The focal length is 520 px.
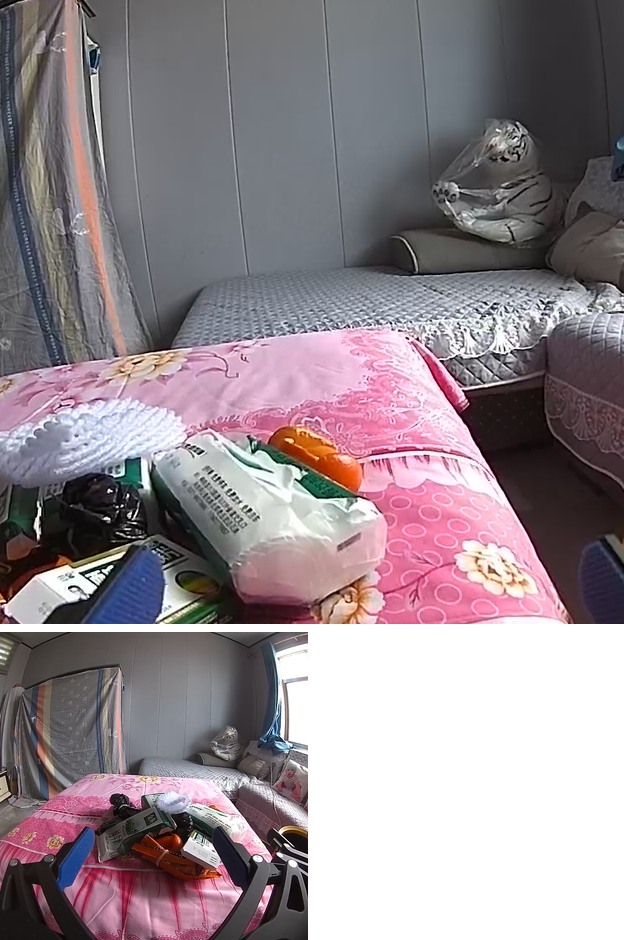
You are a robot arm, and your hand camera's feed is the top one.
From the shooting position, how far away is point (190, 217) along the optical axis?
2029mm

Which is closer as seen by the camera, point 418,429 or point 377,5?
point 418,429

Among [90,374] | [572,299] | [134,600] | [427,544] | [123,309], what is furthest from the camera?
[123,309]

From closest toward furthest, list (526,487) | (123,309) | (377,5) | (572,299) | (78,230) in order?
(526,487)
(572,299)
(78,230)
(123,309)
(377,5)

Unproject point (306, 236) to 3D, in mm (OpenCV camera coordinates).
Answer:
(-25, -310, 2114)

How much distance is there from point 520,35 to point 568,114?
44.6cm

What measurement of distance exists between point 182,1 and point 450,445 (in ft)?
6.911

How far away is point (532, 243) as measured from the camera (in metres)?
1.914

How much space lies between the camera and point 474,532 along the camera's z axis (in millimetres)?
290

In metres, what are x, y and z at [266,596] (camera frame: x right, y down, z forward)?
(-0.024, 0.134, 0.221)

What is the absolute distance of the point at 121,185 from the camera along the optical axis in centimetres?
195.3

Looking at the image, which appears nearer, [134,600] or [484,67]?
[134,600]

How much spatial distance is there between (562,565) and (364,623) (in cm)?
92.2

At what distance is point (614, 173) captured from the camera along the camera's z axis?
64.09 inches

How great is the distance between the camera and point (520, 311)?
4.200 feet

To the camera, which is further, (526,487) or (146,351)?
(146,351)

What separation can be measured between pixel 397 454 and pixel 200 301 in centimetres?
143.3

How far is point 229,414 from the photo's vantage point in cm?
51.1

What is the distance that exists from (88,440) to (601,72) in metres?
2.731

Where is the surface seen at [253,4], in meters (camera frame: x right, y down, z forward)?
(-0.271, -1.289, 1.866)

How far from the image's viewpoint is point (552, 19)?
6.634ft

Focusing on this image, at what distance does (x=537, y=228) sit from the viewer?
76.03 inches

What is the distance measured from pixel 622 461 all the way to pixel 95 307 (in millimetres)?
1494
